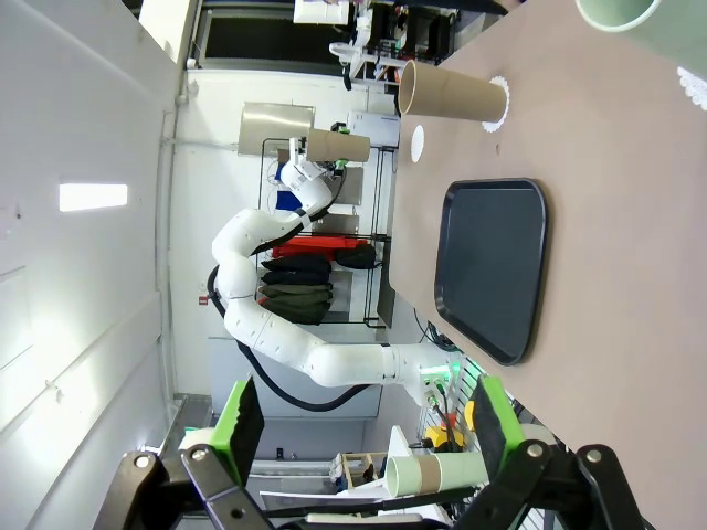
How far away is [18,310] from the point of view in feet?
5.19

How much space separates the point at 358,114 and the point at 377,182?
795mm

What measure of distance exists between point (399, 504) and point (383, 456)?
10.072 ft

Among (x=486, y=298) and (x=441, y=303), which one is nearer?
(x=486, y=298)

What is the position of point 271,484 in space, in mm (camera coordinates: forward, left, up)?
(3421, 817, -1974)

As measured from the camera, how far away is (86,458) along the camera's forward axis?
2.23m

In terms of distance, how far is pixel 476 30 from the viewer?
91.48 inches

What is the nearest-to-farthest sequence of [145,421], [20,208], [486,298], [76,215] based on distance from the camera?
[486,298]
[20,208]
[76,215]
[145,421]

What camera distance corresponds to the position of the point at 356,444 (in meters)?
5.08

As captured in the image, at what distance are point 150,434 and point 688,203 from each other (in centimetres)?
450.7

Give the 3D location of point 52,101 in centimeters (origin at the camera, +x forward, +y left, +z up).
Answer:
(167.7, 177.7, 103.6)

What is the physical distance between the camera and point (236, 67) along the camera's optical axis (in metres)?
3.96

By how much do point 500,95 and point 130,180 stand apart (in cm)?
335.5

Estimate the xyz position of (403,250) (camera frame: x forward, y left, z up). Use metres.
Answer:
(1.090, -0.130, 0.077)

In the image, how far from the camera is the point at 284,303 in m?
4.13

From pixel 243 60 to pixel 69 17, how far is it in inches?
103.04

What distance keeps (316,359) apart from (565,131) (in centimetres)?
75.0

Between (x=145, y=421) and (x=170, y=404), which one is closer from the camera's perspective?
(x=145, y=421)

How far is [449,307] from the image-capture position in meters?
0.77

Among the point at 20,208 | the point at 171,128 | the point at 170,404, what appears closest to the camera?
the point at 20,208

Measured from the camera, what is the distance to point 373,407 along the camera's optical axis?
4.60 m

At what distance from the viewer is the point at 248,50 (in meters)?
3.98

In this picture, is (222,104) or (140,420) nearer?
(140,420)
